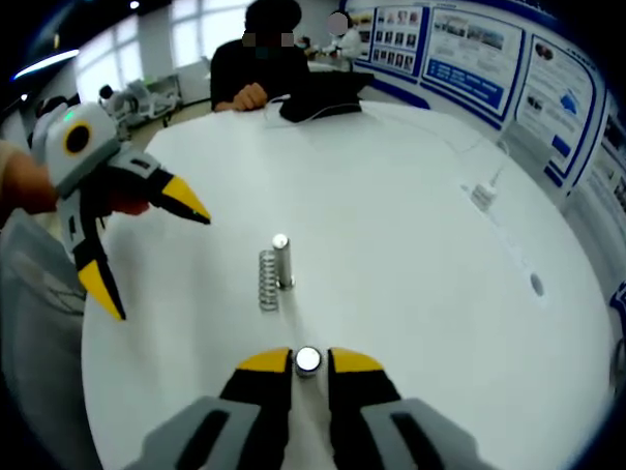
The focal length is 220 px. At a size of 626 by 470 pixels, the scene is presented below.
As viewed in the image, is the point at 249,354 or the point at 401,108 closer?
the point at 249,354

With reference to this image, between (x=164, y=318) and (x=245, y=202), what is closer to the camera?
(x=164, y=318)

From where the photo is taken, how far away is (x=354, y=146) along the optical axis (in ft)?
1.195

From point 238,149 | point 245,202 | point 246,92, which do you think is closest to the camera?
point 245,202

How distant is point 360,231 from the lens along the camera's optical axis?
0.752ft

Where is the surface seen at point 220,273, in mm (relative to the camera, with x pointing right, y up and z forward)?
(-85, -35, 186)

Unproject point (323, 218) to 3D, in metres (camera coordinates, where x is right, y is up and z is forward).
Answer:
(0.011, 0.018, 0.238)

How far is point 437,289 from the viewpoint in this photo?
185mm

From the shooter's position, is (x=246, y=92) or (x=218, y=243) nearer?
(x=218, y=243)

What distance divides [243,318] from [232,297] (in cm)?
2.2

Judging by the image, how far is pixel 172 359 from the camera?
12.8 centimetres

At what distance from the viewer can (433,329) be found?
0.520ft

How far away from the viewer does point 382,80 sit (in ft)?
8.175

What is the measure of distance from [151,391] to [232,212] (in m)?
0.206

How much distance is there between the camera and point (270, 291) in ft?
0.570

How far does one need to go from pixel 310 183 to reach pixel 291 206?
0.051 metres

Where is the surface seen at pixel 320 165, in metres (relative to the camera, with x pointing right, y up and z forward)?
(0.011, 0.104, 0.313)

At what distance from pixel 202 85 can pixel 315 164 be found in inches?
179.32

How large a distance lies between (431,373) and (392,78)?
328.6 centimetres

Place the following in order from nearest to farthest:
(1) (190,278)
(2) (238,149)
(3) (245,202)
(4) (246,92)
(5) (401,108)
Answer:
(1) (190,278) < (3) (245,202) < (2) (238,149) < (4) (246,92) < (5) (401,108)

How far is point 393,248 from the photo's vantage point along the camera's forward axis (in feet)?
0.707

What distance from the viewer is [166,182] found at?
0.140 metres

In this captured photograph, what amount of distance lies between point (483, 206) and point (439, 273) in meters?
0.181
